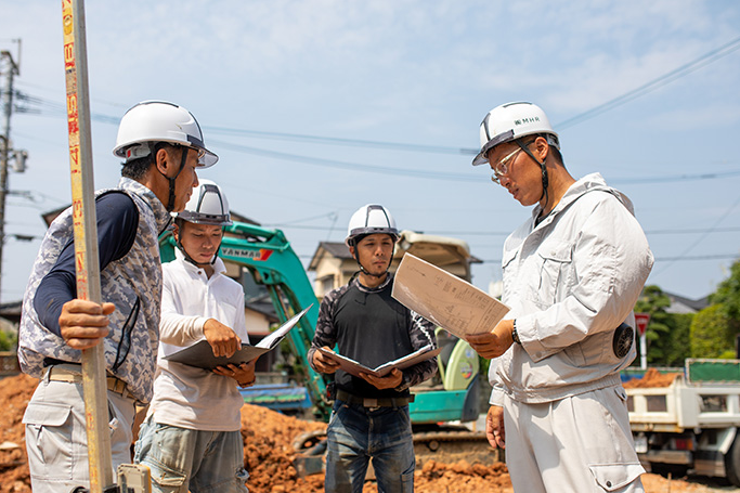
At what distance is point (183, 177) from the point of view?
2.76m

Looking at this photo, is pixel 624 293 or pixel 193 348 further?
pixel 193 348

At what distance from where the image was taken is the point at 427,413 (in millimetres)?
8945

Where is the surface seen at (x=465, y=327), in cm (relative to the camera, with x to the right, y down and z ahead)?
(38, 33, 278)

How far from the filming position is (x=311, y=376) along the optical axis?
8.72 metres

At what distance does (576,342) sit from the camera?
2.69 m

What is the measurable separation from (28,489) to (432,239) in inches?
222

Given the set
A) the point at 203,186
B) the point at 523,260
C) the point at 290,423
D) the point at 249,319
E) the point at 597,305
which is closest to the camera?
the point at 597,305

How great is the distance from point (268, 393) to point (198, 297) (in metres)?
10.6

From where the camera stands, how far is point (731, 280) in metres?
26.7

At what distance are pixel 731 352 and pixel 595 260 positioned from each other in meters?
25.6

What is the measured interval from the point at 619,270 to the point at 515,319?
44 centimetres

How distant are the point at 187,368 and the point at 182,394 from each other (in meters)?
0.14

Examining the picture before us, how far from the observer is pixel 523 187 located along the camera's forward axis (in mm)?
3062

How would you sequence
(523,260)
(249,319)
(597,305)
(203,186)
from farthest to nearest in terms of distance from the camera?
(249,319)
(203,186)
(523,260)
(597,305)

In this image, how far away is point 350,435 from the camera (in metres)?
3.97

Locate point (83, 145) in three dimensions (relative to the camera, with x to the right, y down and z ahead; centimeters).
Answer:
(-79, -28, 190)

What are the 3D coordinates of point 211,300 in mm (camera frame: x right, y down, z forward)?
(-869, 298, 3772)

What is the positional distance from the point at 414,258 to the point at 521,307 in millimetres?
544

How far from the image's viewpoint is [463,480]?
8.34 metres

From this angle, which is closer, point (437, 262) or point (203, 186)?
point (203, 186)

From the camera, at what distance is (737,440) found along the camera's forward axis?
379 inches

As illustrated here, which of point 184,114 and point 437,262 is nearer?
point 184,114
